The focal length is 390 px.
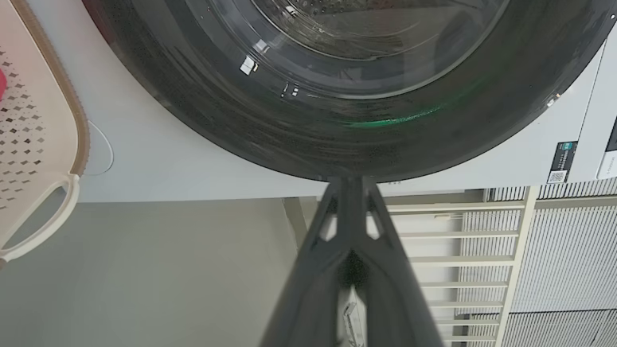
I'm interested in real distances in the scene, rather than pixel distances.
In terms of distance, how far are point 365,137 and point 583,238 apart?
71.84 inches

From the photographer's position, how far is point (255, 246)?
1.40 metres

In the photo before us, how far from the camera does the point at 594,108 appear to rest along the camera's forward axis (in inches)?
15.58

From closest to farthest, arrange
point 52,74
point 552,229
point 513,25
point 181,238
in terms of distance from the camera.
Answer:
point 513,25 → point 52,74 → point 181,238 → point 552,229

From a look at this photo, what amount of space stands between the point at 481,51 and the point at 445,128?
85mm

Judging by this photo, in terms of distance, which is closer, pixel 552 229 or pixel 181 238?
pixel 181 238

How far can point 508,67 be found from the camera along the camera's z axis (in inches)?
13.41

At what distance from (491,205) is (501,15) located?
151.2 centimetres

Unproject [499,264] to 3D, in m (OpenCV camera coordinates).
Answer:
(0.944, 0.457, 1.809)

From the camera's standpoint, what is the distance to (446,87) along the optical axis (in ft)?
1.24

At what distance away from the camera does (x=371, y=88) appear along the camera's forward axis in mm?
420

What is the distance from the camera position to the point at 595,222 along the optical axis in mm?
1609

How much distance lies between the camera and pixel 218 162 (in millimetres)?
520

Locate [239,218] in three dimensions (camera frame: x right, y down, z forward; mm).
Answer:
(-213, 143, 1279)

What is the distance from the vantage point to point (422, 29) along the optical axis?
380mm

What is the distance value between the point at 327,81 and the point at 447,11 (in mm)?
148

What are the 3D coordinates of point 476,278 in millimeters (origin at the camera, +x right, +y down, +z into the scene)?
(896, 564, 1974)

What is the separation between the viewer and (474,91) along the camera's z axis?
362 mm

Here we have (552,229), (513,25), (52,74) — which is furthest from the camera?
(552,229)

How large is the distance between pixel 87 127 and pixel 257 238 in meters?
0.98

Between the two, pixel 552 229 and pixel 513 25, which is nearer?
pixel 513 25

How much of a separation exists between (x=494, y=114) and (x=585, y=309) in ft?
7.52

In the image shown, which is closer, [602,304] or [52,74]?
[52,74]
